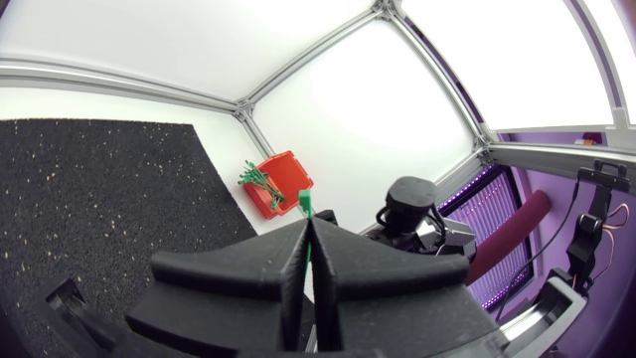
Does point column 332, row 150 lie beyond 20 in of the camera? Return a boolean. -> true
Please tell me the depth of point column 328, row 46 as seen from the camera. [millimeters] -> 803 mm or so.
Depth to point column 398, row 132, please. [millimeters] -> The camera is 804 mm from point column 398, row 132.
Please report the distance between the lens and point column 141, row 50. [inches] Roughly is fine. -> Estimated at 13 in.
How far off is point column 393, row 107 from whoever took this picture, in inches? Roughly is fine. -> 31 in or so.
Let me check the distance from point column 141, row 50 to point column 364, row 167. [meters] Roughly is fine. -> Looks like 0.80 m.
